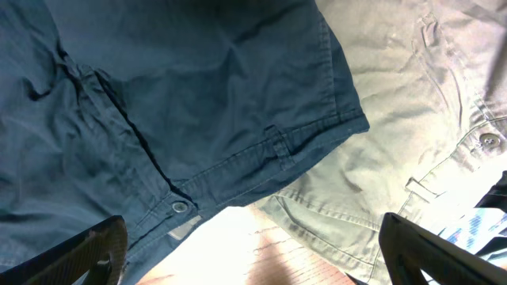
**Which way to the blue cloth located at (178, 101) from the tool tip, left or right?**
left

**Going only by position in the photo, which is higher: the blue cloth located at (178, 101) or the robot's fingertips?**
the blue cloth located at (178, 101)

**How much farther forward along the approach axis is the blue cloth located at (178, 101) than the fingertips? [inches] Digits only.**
5.6

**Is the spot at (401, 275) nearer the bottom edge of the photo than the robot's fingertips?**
yes

